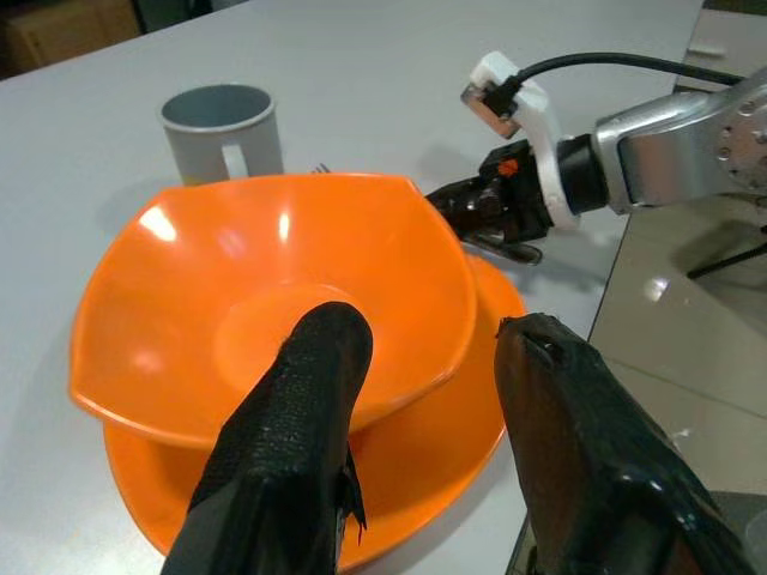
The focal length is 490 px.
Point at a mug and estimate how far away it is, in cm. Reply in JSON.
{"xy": [243, 144], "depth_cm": 32.5}
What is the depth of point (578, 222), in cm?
30.1
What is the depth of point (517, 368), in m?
0.088
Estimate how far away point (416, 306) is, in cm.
25.9
